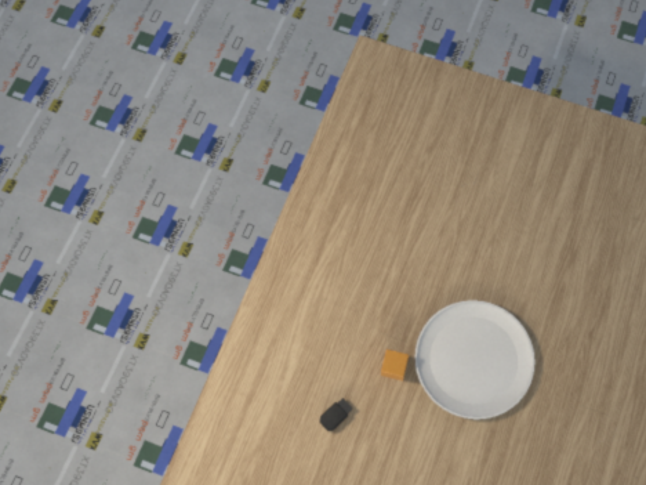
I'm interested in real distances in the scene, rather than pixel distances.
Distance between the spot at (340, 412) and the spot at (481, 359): 7.6 inches
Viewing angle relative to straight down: 20°
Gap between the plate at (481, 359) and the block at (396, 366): 0.3 inches
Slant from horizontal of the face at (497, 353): 0°
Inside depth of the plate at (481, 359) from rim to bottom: 0.4 inches
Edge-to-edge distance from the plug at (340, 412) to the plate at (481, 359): 3.6 inches
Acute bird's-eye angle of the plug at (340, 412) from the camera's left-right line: 42°
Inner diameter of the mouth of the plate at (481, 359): 5.8 inches
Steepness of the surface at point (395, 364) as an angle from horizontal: 0°
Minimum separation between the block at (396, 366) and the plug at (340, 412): 2.2 inches
